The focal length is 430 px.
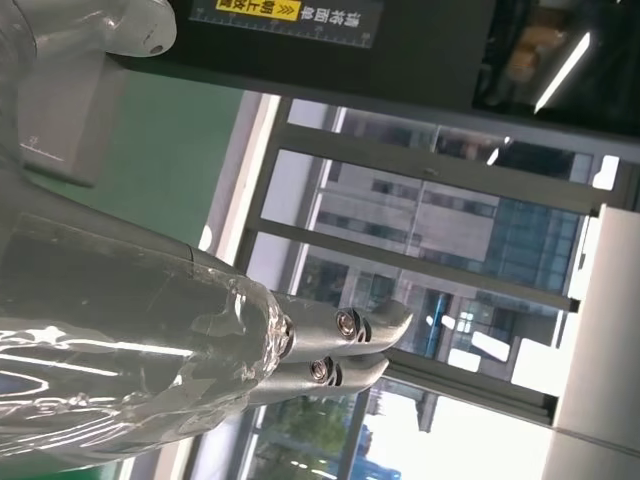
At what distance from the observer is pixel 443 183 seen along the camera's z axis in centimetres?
233.7

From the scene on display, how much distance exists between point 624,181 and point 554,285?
60.1 cm

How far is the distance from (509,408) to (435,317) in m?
0.572

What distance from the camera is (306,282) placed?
2.456 m

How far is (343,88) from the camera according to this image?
38.4cm

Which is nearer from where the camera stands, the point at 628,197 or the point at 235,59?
the point at 235,59

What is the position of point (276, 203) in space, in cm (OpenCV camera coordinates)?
(-25.5, -21.3, 252.0)

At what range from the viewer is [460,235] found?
2.312 meters

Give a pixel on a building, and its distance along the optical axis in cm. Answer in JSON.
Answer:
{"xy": [411, 215], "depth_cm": 237.5}

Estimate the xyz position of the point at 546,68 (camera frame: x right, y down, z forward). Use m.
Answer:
(0.178, -0.135, 0.342)

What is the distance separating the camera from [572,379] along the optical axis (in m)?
2.053

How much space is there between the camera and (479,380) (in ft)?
7.303

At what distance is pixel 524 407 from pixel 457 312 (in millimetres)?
566

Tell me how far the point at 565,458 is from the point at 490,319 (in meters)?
0.718

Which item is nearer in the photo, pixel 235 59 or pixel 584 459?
pixel 235 59

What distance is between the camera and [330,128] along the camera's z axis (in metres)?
2.487

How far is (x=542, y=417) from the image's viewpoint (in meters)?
2.126
